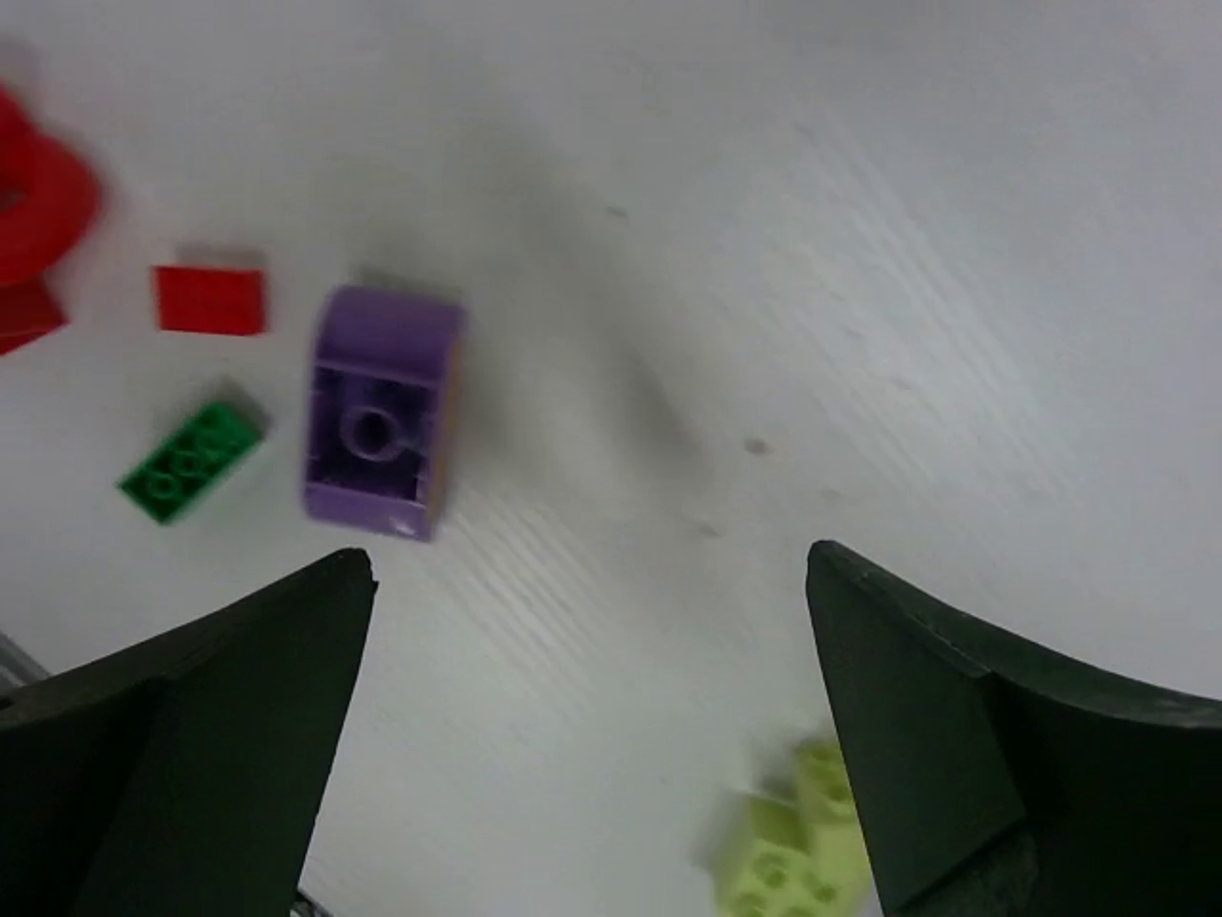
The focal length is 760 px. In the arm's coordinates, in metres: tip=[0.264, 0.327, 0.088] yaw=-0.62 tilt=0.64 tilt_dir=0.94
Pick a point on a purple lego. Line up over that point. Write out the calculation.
Purple lego: pixel (388, 344)
Going straight down, the gripper lands at: (595, 484)
Error right in the image: about -0.047 m
Error up in the image: about 0.040 m
Image right, in the arm's axes = (cos(yaw), sin(yaw)) = (cos(-0.62), sin(-0.62)) = (0.814, -0.581)
Image up, in the arm's axes = (-sin(yaw), cos(yaw)) = (0.581, 0.814)
Move = error right * image right + error up * image up = -0.047 * (0.814, -0.581) + 0.040 * (0.581, 0.814) = (-0.015, 0.060) m
Target = tip + move = (0.264, 0.327) + (-0.015, 0.060) = (0.249, 0.387) m
Distance to move = sqrt((-0.015)^2 + 0.060^2) = 0.062 m
Lined up before the move (within 0.02 m)? 0.062 >= 0.02, so no
